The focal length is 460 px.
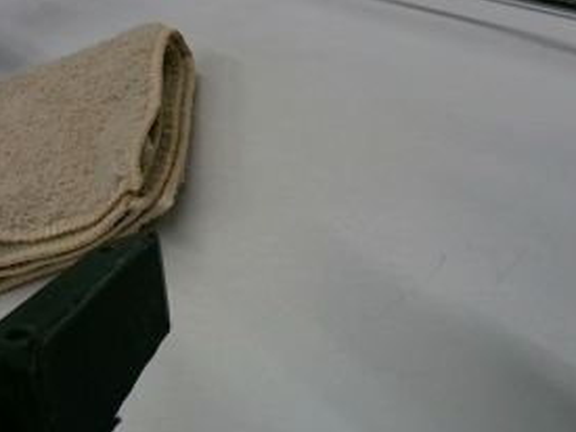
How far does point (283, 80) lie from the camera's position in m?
0.230

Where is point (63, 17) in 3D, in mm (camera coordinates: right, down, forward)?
(-163, -146, 351)

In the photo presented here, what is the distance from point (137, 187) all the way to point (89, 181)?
0.030 m

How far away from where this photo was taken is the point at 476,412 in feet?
0.388

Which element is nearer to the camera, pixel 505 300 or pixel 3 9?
pixel 505 300

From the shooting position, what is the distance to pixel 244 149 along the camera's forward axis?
208 millimetres

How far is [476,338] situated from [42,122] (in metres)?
0.211

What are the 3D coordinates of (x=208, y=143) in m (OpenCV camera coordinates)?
(-0.036, -0.034, 0.218)

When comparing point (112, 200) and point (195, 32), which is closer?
point (112, 200)

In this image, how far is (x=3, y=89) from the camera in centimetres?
25.5

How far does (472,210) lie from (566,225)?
0.030 m

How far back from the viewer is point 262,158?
201 millimetres

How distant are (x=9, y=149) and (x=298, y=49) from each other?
0.146 m

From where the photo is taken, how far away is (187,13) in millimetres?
300

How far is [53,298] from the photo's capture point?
0.071 m

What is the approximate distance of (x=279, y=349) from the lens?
14.7 centimetres

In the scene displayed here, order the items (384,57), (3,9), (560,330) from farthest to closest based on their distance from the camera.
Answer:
(3,9)
(384,57)
(560,330)

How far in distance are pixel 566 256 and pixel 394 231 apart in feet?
0.183

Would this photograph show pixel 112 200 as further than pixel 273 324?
Yes

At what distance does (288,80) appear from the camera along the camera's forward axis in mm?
229

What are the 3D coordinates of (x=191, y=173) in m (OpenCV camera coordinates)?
(-0.042, -0.019, 0.209)

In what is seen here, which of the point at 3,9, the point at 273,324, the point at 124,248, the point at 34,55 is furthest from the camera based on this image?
the point at 3,9

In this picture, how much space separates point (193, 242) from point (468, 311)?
0.350 ft
